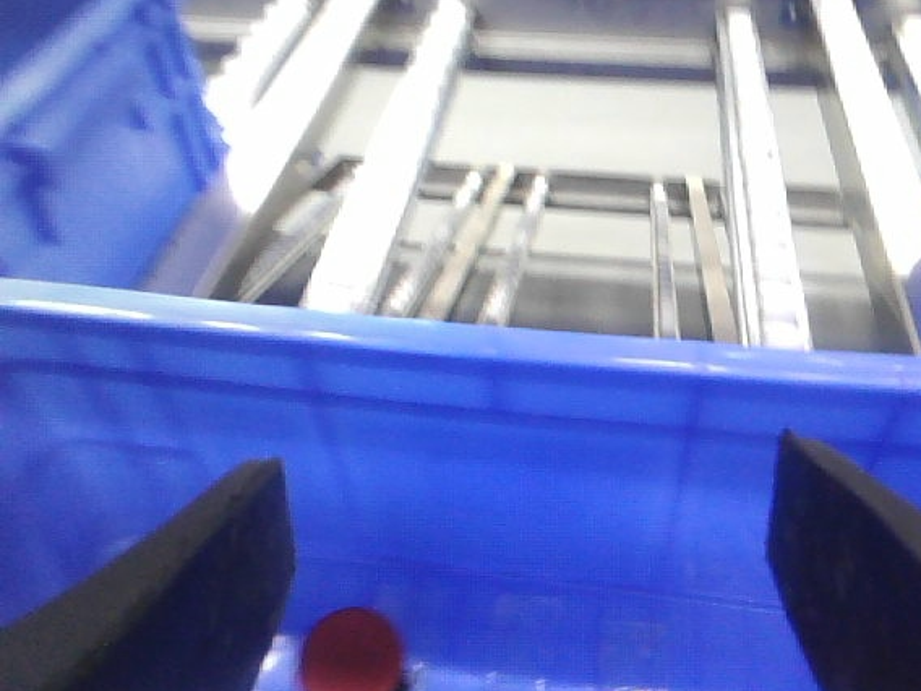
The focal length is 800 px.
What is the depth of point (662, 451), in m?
0.30
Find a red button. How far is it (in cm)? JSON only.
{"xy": [351, 649], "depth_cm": 28.7}
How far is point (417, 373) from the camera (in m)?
0.28
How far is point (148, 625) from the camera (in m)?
0.08
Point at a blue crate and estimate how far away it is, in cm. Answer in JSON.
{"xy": [109, 137], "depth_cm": 47.3}
